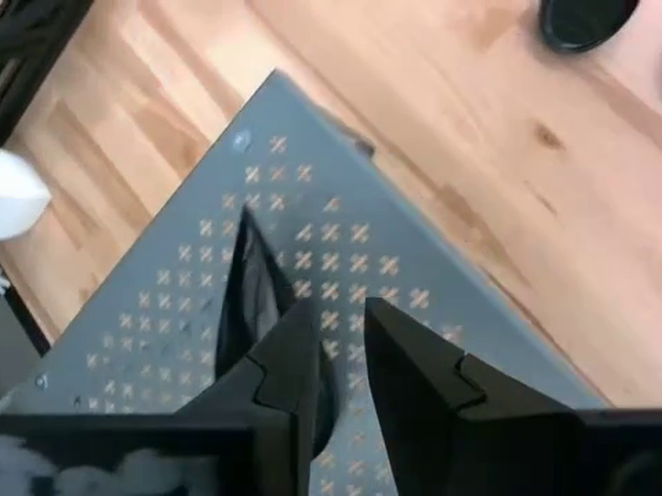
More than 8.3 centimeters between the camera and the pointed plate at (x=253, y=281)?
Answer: Yes
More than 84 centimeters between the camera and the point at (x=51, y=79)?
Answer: No
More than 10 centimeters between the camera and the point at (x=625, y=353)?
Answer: Yes
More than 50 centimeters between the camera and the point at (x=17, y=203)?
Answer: No
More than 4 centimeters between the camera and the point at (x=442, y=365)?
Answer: Yes
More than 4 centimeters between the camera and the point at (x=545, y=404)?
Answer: Yes
